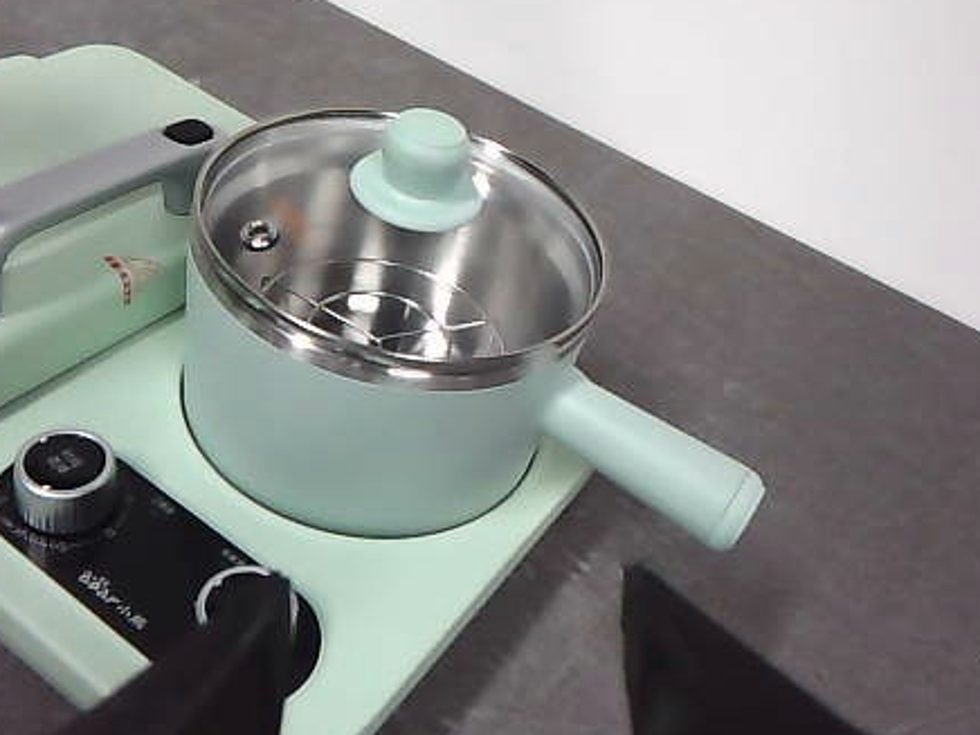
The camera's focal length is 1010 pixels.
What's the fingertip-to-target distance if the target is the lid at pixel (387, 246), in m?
About 0.29 metres.
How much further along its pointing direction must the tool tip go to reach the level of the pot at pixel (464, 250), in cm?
About 29 centimetres.
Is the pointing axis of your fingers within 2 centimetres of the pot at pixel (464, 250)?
No.
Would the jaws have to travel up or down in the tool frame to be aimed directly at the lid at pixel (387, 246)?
Down.
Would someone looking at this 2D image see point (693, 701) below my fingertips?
Yes.
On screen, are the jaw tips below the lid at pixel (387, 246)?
Yes.
